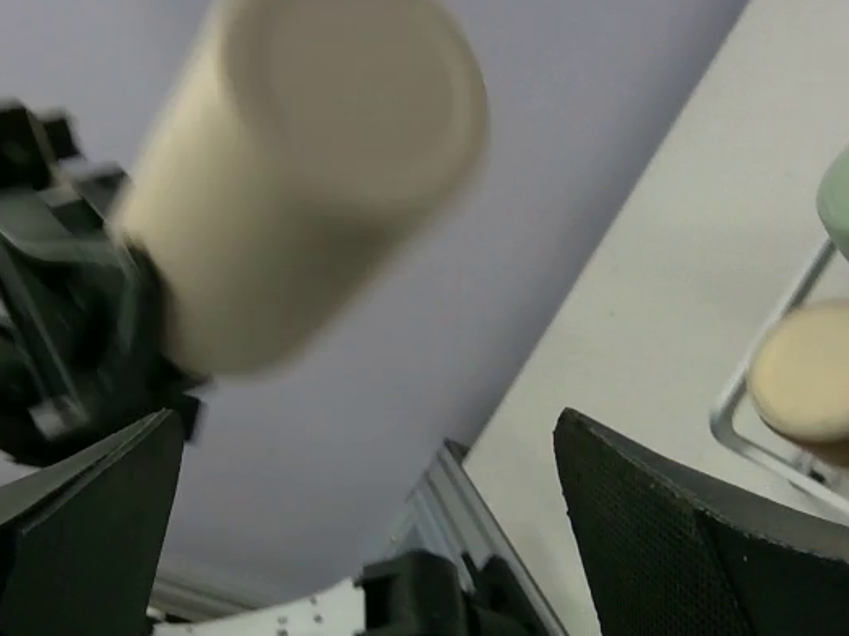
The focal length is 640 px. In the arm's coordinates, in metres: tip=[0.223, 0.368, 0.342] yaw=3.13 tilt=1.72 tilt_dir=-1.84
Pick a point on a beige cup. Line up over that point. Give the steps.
Beige cup: at (309, 151)
Spot straight below the gripper: right of the image
Offset right in the image ~ 0.046 m, after correcting for the viewing angle (in raw pixels, the point is left of the landing spot)
Offset up in the image ~ 0.007 m
Image right, in the arm's axes = (cos(yaw), sin(yaw)) = (cos(3.13), sin(3.13)) = (-1.000, 0.012)
Image up, in the arm's axes = (-sin(yaw), cos(yaw)) = (-0.012, -1.000)
Move = offset right * image right + offset up * image up = 0.046 * (-1.000, 0.012) + 0.007 * (-0.012, -1.000) = (-0.046, -0.006) m
New position = tip + move = (0.223, 0.368) + (-0.046, -0.006) = (0.177, 0.362) m
Length of the move = sqrt((-0.046)**2 + (-0.006)**2) = 0.046 m
Lined up to begin with (within 0.02 m)? 0.046 >= 0.02, so no
